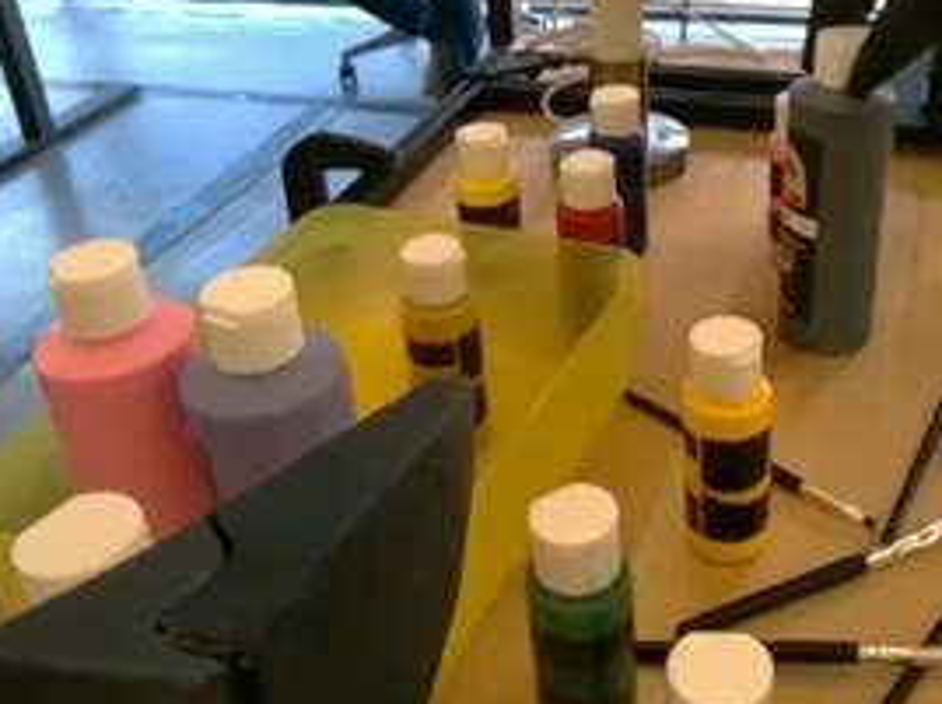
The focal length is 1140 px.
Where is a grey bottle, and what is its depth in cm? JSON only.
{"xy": [838, 127], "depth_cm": 51.9}
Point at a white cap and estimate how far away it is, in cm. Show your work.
Pixel: (723, 663)
Edge pixels: (670, 700), (768, 700)
Span in pixels = 768 - 670 = 98 px
Physical span ≈ 2.4 cm
Distance = focal length · physical span / span in pixels = 1140 · 2.4 / 98 = 27.9 cm
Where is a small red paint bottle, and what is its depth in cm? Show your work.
Pixel: (590, 215)
Edge pixels: (590, 152), (590, 239)
Span in pixels = 239 - 152 = 87 px
Physical span ≈ 4.4 cm
Distance = focal length · physical span / span in pixels = 1140 · 4.4 / 87 = 57.7 cm
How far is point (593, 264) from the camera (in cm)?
55.3
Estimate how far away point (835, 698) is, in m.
0.394
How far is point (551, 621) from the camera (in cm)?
34.3
